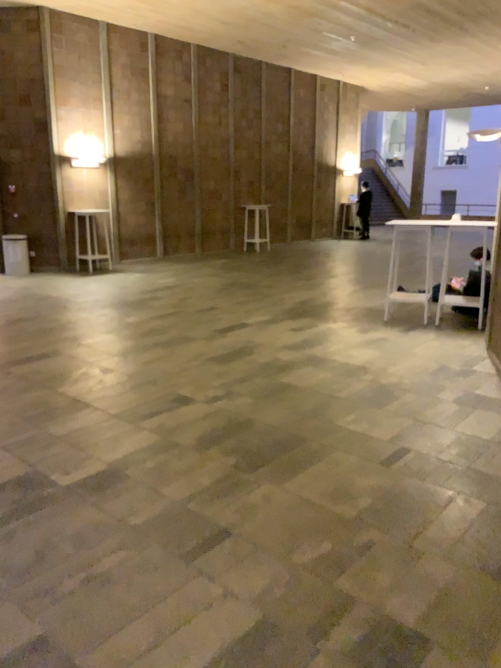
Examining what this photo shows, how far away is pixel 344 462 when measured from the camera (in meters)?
3.32

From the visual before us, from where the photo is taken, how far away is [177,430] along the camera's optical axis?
12.3 ft

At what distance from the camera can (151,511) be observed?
9.18ft

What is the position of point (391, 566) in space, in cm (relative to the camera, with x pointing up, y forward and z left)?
(-102, 239, -61)

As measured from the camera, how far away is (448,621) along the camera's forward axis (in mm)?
2094

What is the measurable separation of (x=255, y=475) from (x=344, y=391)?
5.02 feet

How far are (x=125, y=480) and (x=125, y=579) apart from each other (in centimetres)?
82

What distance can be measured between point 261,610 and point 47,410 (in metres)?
2.51

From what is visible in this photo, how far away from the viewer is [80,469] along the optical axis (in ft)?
10.5

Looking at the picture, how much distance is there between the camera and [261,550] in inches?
98.3

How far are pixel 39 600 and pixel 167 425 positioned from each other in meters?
1.70

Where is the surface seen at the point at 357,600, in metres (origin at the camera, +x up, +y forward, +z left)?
(-1.07, 2.19, -0.42)

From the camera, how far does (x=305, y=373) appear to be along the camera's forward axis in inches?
193

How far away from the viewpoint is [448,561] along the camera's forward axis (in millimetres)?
2432

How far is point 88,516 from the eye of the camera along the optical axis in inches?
108

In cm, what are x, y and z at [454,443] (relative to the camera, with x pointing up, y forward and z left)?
(-74, 354, -130)

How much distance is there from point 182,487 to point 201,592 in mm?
818
